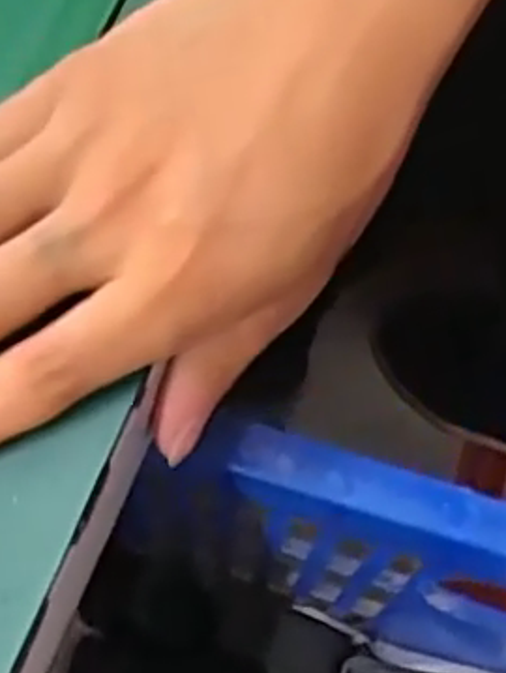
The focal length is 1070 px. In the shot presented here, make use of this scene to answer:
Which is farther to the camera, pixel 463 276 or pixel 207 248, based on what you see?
pixel 463 276

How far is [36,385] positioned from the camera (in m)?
0.264

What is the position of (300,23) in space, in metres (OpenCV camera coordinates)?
(0.011, -0.075, 0.276)

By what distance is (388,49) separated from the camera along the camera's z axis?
0.909ft

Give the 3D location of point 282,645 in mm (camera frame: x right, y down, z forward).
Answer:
(14, 151, 513)

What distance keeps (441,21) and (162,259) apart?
0.292 feet

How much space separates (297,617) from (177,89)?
0.316m

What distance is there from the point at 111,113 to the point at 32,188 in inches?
1.07

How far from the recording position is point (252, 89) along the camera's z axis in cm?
27.4

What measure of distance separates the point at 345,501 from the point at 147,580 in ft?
0.576

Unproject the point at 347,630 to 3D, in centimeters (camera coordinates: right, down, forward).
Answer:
(4.7, 14.4, 51.9)

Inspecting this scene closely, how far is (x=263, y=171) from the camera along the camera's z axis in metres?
0.271

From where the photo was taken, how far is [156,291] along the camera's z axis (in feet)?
0.879

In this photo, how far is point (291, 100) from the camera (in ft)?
0.895

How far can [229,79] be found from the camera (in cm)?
27.5

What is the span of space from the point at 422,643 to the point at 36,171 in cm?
33.5

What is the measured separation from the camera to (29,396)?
264 millimetres

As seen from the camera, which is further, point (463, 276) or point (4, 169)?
point (463, 276)

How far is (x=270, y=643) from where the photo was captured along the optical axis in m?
0.513
